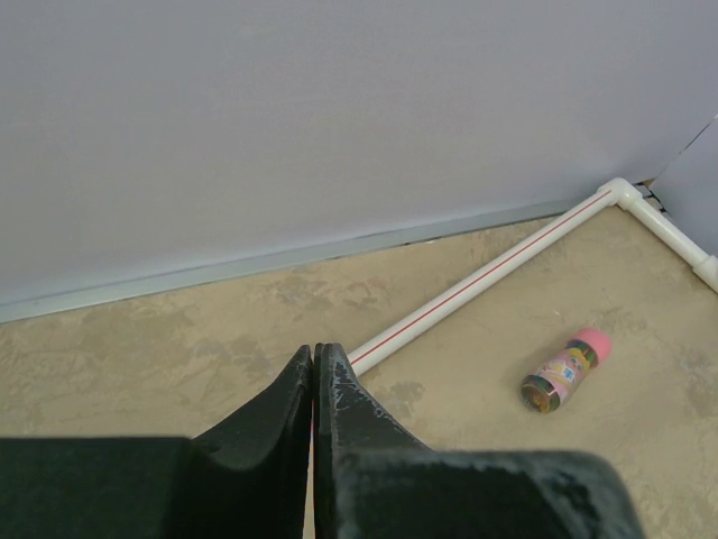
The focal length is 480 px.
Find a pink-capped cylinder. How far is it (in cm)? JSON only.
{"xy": [548, 387], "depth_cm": 50.8}
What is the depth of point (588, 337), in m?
0.56
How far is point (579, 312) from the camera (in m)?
0.62
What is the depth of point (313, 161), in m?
0.49
